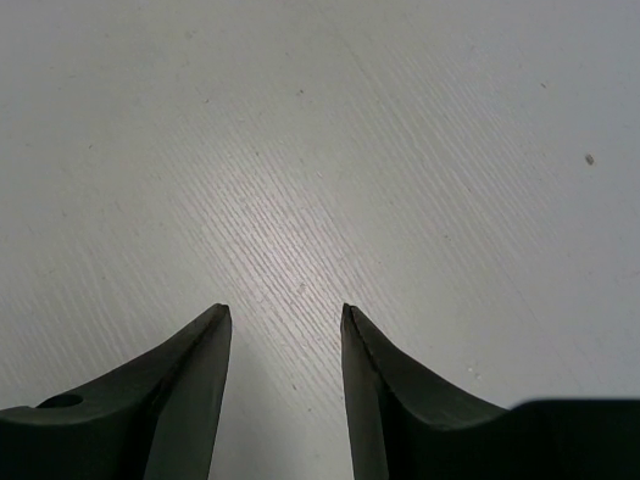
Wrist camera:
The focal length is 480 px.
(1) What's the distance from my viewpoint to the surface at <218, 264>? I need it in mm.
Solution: 247 mm
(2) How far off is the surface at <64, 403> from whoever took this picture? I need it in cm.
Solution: 7.2 cm
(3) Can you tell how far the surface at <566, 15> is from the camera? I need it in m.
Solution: 0.331 m
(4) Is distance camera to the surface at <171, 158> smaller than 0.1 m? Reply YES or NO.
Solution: NO
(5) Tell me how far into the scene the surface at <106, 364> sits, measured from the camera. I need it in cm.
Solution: 22.5 cm
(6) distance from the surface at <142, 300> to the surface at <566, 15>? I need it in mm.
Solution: 327 mm
